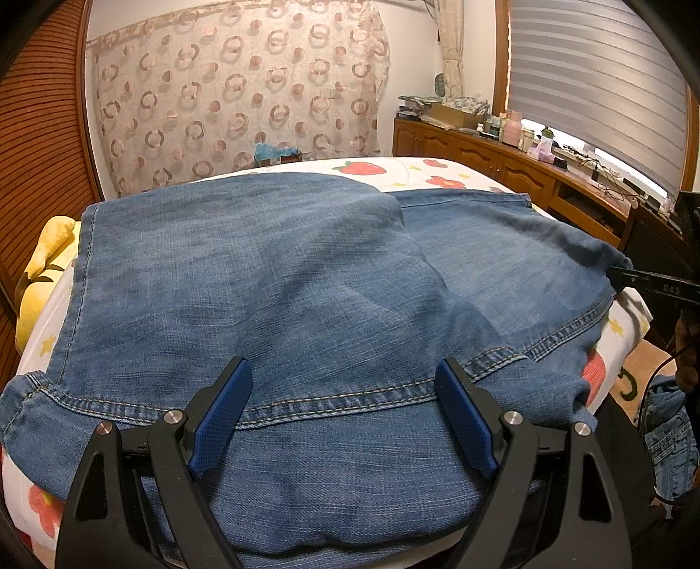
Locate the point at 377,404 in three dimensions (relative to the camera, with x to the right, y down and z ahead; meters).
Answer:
(0.013, 0.042, 0.099)

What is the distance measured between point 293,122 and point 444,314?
202.8 cm

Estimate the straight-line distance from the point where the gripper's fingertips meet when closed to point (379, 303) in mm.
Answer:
36

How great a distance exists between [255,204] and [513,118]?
1816 mm

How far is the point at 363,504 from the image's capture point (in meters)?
0.065

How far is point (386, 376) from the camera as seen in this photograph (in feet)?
0.350

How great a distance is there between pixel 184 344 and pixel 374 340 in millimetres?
89

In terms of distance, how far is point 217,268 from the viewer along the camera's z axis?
0.481 feet

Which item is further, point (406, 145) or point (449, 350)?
point (406, 145)

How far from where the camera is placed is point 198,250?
155mm

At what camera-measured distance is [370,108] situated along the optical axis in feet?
5.682

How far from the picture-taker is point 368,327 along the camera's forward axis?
0.119 metres

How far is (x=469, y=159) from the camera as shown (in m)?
1.370

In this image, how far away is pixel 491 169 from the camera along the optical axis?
124.2 cm

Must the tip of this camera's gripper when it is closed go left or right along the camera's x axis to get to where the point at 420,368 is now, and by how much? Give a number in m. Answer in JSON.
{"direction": "right", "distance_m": 0.033}

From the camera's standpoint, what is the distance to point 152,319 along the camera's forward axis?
116mm

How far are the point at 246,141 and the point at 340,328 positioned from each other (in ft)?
6.539

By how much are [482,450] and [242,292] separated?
0.129 metres

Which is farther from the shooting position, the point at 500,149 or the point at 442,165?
the point at 500,149

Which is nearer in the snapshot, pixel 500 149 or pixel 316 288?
pixel 316 288

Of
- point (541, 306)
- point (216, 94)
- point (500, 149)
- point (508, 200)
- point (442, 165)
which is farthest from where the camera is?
point (216, 94)

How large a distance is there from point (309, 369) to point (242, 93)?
2.026m

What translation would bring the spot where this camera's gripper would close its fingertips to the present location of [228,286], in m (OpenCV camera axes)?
(-0.062, -0.039, 0.008)

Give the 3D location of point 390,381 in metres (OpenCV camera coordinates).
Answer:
(0.020, 0.035, 0.106)

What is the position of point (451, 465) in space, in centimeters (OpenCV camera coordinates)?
(3.7, 5.7, 7.3)

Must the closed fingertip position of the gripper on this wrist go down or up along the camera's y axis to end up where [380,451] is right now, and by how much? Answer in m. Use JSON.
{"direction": "down", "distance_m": 0.019}

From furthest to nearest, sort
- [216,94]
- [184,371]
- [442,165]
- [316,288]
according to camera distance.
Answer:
1. [216,94]
2. [442,165]
3. [316,288]
4. [184,371]
